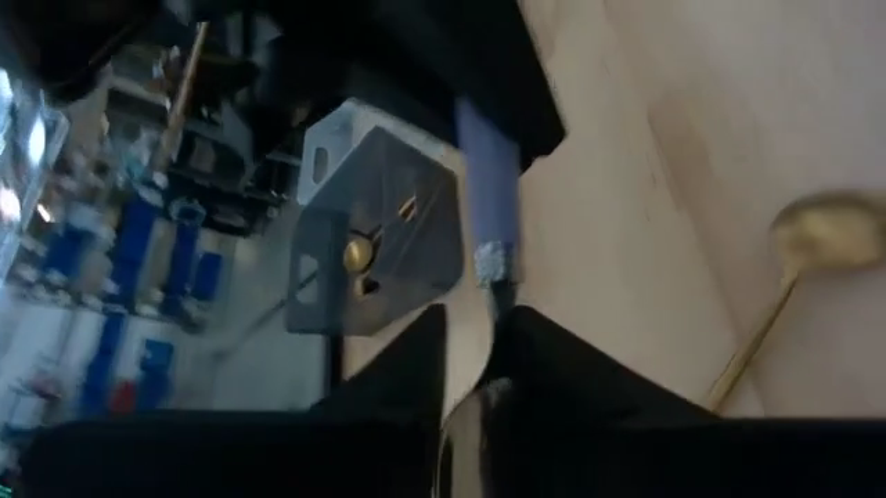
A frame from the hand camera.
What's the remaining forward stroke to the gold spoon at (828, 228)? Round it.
0.08 m
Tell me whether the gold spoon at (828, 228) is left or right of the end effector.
Right
